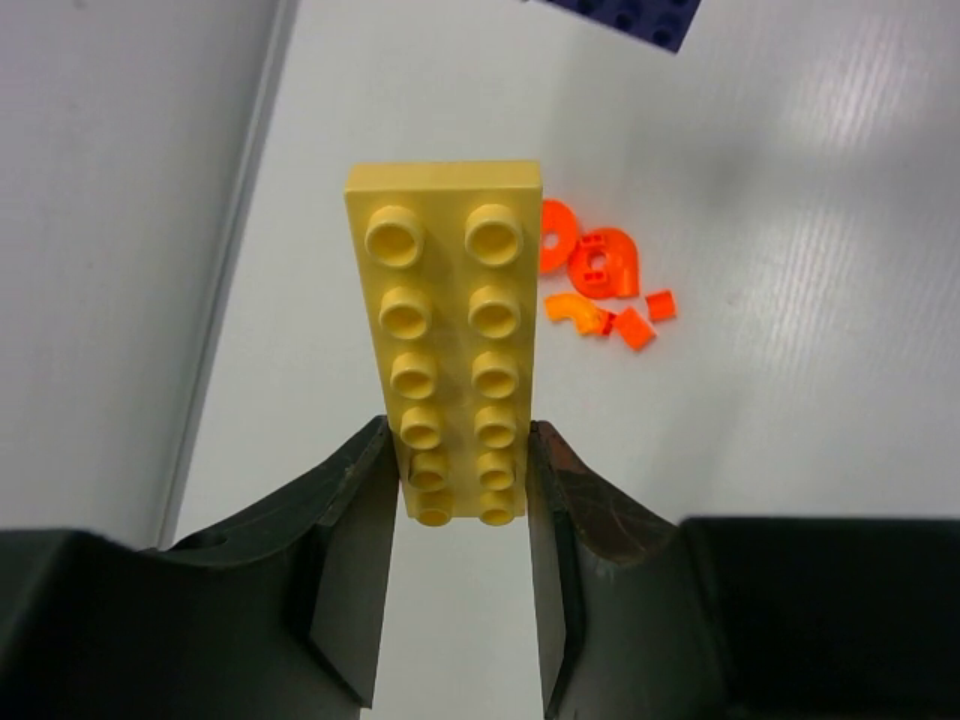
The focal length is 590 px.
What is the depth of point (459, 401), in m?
0.125
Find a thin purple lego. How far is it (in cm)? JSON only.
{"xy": [648, 26], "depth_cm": 22.3}
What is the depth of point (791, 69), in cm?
32.9
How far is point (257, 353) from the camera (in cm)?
53.0
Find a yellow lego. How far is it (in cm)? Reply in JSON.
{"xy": [444, 231], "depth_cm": 9.8}
